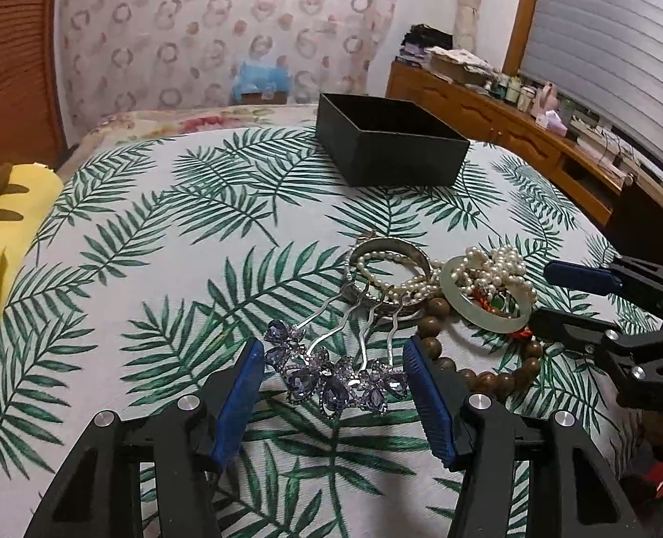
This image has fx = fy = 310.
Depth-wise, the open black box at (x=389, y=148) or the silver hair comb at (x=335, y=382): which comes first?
That's the silver hair comb.
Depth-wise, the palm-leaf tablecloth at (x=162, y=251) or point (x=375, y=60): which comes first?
That's the palm-leaf tablecloth at (x=162, y=251).
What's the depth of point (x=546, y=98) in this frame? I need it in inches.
Estimated at 44.7 inches.
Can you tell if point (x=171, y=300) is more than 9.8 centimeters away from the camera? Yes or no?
Yes.
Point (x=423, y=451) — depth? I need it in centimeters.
About 12.3 centimeters from the camera.
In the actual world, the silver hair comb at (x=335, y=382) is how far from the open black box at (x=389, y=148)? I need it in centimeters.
About 21.1 centimeters apart.
